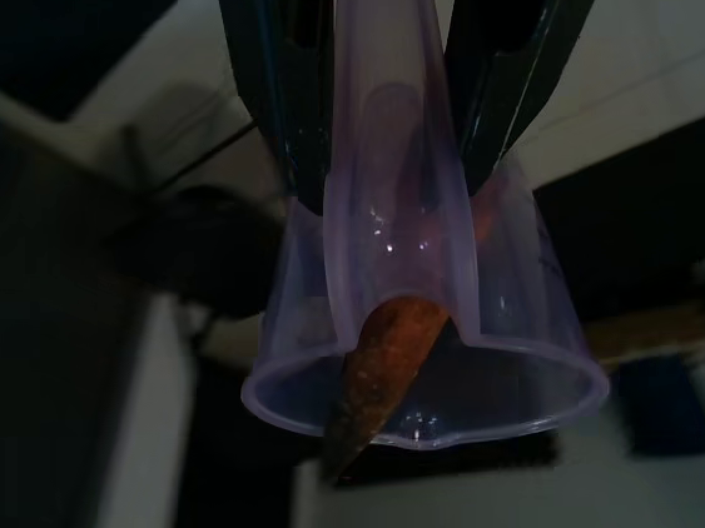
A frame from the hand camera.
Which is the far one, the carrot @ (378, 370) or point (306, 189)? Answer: My answer is the carrot @ (378, 370).
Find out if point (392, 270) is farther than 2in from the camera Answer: yes
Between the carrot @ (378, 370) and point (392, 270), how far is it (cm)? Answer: Best guess: 4.4cm.
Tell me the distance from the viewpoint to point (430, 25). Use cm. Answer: Roughly 10.1cm.
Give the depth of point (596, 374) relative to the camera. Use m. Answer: About 0.106m from the camera.
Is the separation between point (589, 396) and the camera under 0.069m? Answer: no
